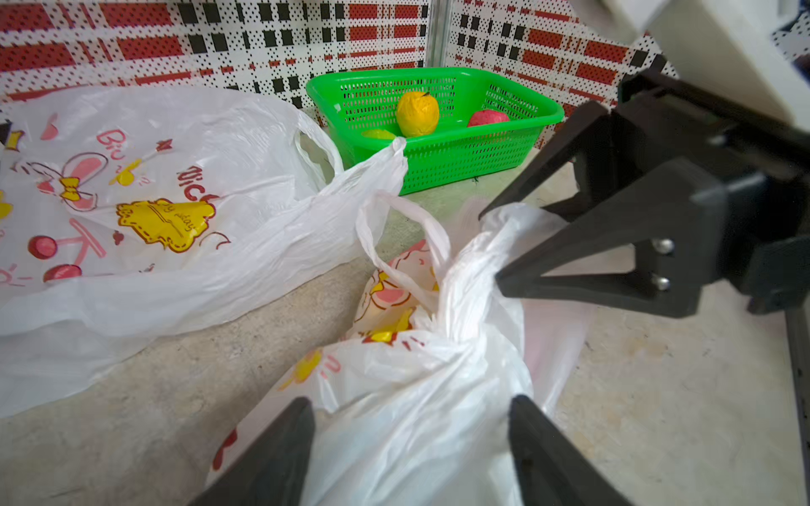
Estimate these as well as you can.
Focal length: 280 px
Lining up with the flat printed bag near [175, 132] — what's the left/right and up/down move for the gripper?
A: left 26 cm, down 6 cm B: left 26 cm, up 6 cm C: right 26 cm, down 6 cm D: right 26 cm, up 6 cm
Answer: B
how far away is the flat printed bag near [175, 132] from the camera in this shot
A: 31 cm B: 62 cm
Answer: A
